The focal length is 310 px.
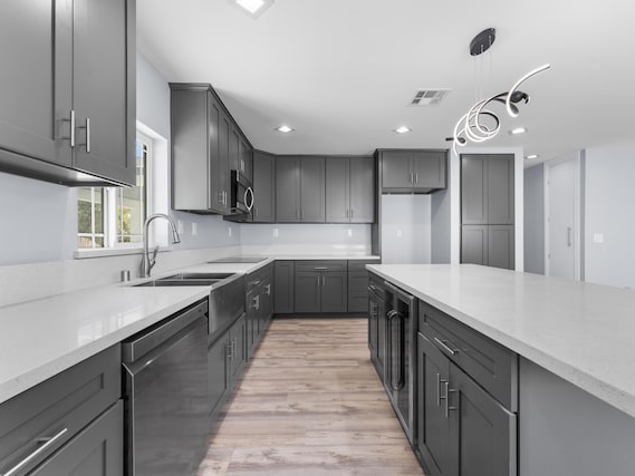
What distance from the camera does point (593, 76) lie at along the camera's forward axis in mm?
2447

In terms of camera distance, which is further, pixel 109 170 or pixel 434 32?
pixel 434 32

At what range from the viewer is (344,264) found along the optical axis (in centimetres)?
449

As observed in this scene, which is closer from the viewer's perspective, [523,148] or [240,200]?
[240,200]

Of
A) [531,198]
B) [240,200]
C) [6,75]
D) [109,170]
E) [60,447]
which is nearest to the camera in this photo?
[60,447]

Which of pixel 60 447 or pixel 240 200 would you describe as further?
pixel 240 200

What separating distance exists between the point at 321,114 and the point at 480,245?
302 centimetres

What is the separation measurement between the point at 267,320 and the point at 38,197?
110 inches

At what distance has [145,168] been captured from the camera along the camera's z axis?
2.47m

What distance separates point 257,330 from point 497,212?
378 cm

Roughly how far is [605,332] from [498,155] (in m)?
4.48

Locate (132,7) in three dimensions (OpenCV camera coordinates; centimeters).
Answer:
(-87, -108, 147)

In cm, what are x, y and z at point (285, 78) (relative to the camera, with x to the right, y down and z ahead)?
(-26, -129, 252)

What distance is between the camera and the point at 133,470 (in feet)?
3.11

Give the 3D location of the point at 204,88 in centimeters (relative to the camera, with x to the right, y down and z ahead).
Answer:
(-93, -124, 259)

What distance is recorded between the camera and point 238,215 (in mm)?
4085

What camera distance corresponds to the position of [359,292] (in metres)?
4.46

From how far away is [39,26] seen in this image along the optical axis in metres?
1.00

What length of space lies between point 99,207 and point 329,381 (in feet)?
6.71

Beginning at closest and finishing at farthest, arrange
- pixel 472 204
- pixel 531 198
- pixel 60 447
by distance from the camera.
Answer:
1. pixel 60 447
2. pixel 472 204
3. pixel 531 198

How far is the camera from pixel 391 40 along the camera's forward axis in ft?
6.58

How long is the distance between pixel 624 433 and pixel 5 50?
1818mm

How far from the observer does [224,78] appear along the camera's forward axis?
251 cm
